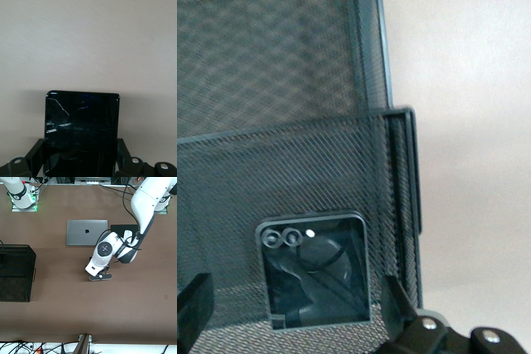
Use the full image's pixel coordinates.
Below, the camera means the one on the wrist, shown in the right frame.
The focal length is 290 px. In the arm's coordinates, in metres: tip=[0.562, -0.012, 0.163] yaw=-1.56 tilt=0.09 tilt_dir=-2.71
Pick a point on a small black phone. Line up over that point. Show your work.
Small black phone: at (316, 272)
Spot straight below the gripper: (300, 260)
Gap right in the picture: about 0.010 m
Gap up in the picture: about -0.009 m
Picture right, in the arm's axes = (cos(yaw), sin(yaw)) = (cos(-1.56), sin(-1.56)) = (0.011, -1.000)
Picture up, in the arm's axes = (-sin(yaw), cos(yaw)) = (1.000, 0.011)
Move = gap right * picture right + gap up * picture up = 0.010 * (0.011, -1.000) + (-0.009) * (1.000, 0.011) = (-0.009, -0.010) m
Target = tip + move = (0.562, -0.012) + (-0.009, -0.010) = (0.553, -0.022) m
Length of the move = sqrt((-0.009)^2 + (-0.010)^2) = 0.013 m
Lined up already (within 0.02 m)? 0.013 < 0.02, so yes
